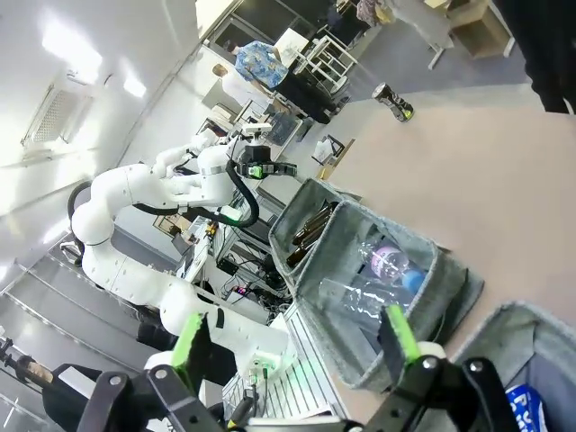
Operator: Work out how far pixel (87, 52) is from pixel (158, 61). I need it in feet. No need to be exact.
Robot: 7 feet.
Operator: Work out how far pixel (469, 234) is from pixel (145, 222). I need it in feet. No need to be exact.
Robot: 20 feet.
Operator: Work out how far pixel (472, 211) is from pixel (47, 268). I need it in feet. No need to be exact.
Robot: 15 feet.
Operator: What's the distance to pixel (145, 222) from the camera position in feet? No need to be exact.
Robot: 19 feet.
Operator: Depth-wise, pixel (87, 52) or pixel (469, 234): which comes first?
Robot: Pixel (469, 234).
